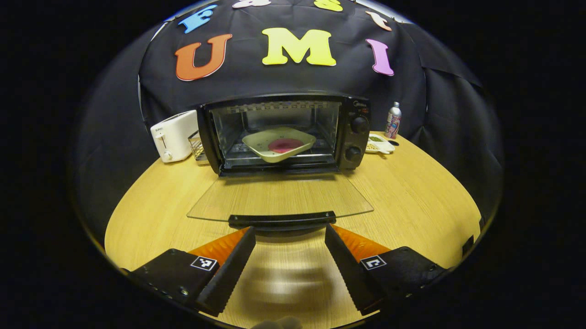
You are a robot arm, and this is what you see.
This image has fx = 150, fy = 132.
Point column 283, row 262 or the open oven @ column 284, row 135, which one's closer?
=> Point column 283, row 262
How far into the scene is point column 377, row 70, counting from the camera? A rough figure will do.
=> Roughly 49 cm
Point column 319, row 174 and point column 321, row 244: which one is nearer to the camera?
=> Point column 321, row 244
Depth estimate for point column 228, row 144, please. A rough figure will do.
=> Roughly 32 cm
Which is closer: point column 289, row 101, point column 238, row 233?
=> Point column 238, row 233
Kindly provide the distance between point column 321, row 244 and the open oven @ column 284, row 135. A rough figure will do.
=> Roughly 29 cm
